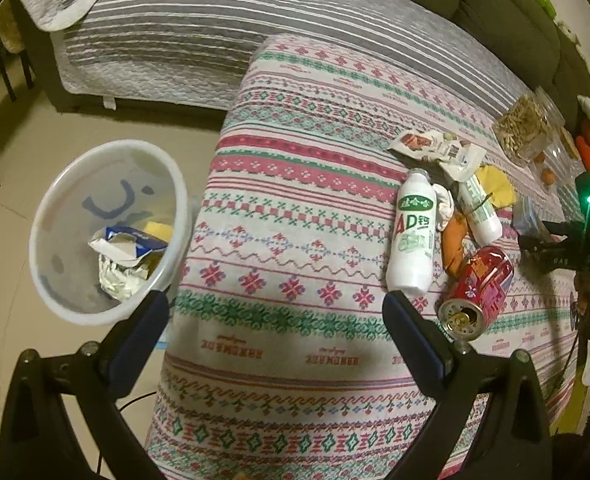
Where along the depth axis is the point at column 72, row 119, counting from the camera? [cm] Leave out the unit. 51.6
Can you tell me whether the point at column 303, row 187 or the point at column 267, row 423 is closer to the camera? point at column 267, row 423
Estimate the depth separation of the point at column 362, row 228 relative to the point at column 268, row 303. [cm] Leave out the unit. 3.8
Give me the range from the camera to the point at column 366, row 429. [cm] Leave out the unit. 15.0
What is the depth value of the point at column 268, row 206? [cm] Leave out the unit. 19.7
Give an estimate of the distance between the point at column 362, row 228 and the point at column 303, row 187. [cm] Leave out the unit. 6.0
